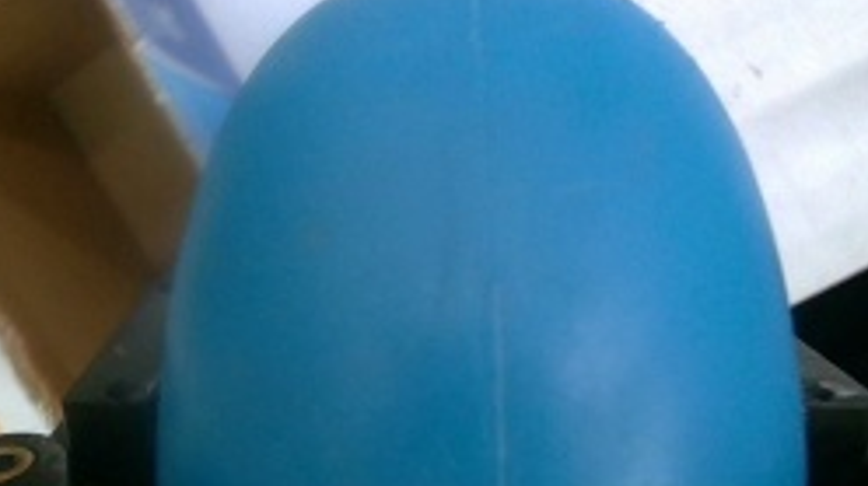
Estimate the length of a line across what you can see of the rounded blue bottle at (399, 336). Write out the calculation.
Real span ≈ 6.1 cm
Opposite edges: (170, 341), (789, 330)
Span in pixels = √((789 − 170)² + (341 − 330)²) = 619 px
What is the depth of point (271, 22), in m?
0.39
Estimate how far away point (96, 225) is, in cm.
37.9
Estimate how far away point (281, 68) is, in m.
0.08
